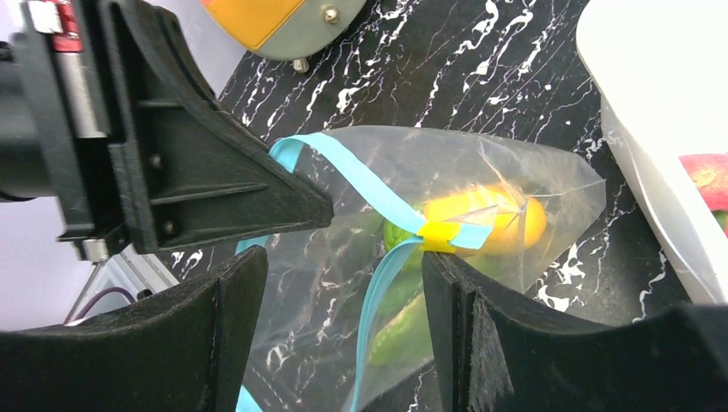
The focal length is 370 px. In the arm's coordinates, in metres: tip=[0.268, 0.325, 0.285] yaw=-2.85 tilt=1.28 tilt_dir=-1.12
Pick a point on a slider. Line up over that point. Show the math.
Slider: pixel (438, 233)
Going straight down, the gripper lands at: (475, 310)
Offset right in the image ~ 0.036 m (as if seen from straight overhead; perspective puts the point's pixel left of the landing spot)
Offset up in the image ~ 0.005 m
Image right, in the arm's axes = (cos(yaw), sin(yaw)) = (cos(-2.85), sin(-2.85)) = (-0.958, -0.287)
Image up, in the arm's axes = (-sin(yaw), cos(yaw)) = (0.287, -0.958)
Move = offset right * image right + offset up * image up = 0.036 * (-0.958, -0.287) + 0.005 * (0.287, -0.958) = (-0.033, -0.015) m
Goal = tip + move = (0.268, 0.325) + (-0.033, -0.015) = (0.235, 0.310) m
Length of the move = sqrt((-0.033)**2 + (-0.015)**2) = 0.036 m
Lined up before moving (within 0.02 m)? 0.036 >= 0.02, so no
